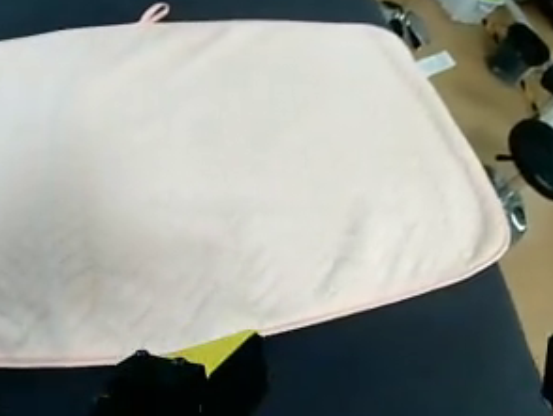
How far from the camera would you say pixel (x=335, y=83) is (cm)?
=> 43.4 cm.
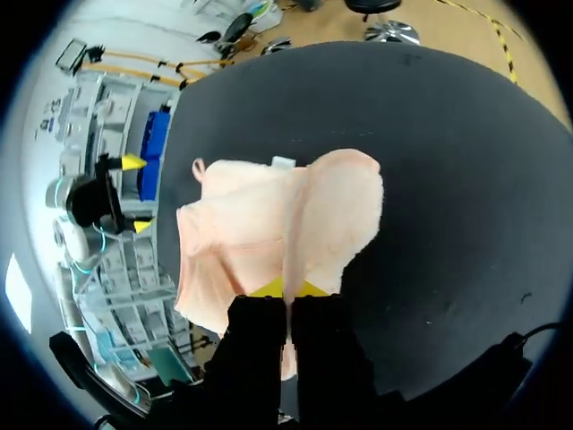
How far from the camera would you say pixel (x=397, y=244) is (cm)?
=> 15.1 cm.
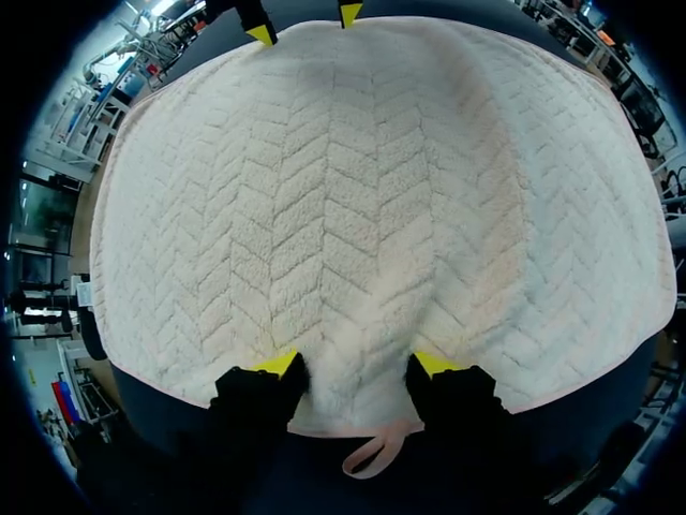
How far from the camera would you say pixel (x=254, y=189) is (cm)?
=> 11.2 cm.
